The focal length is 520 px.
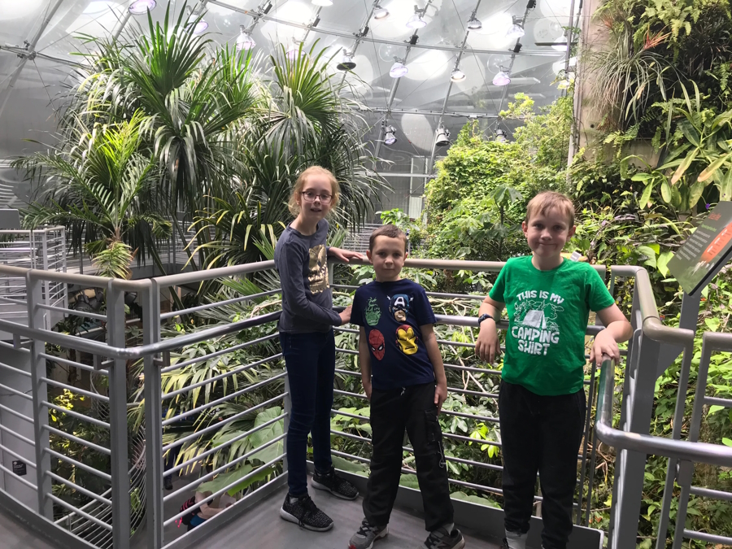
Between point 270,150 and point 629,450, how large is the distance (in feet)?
15.7

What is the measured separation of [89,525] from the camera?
5527 millimetres

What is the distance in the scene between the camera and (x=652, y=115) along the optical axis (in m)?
4.95

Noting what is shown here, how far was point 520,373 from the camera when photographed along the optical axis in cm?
174

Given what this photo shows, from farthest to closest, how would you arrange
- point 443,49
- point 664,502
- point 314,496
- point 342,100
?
point 443,49 > point 342,100 > point 314,496 > point 664,502

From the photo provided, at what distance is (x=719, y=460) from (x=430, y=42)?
55.0 ft

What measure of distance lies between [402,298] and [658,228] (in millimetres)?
3534

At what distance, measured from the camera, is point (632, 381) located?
142 centimetres

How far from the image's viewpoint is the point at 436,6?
587 inches

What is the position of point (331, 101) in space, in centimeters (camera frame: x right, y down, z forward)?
(-39, -196, 591)

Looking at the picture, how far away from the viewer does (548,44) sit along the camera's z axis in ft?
25.2

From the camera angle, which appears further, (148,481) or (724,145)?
(724,145)

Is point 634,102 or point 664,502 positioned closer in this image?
point 664,502

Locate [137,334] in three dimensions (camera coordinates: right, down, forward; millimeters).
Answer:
(-2490, 655, 5688)

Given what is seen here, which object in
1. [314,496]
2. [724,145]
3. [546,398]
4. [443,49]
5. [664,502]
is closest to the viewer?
[664,502]

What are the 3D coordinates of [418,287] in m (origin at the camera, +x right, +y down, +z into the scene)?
(0.20, 0.05, 2.04)

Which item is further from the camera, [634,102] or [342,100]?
[342,100]

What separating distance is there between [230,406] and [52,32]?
33.2 feet

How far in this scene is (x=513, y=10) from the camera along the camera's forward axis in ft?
49.9

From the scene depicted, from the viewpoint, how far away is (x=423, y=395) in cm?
197

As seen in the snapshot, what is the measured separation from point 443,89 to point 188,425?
16.0 metres

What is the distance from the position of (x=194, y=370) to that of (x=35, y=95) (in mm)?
9732

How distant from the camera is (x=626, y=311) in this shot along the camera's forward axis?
4129 mm
